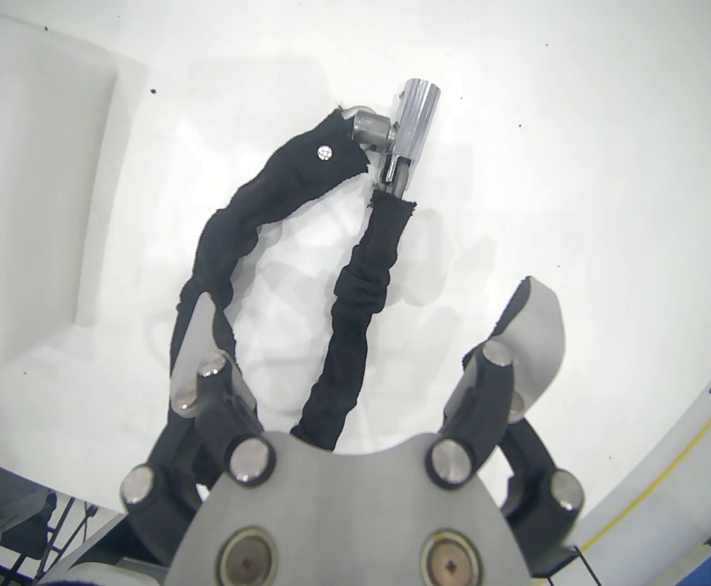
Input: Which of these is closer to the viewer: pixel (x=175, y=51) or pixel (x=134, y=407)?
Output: pixel (x=175, y=51)
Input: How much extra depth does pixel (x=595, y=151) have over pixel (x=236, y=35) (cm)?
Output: 3.0 cm
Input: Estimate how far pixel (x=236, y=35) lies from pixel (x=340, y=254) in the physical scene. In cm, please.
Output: 12.0 cm
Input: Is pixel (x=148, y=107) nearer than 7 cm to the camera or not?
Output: no
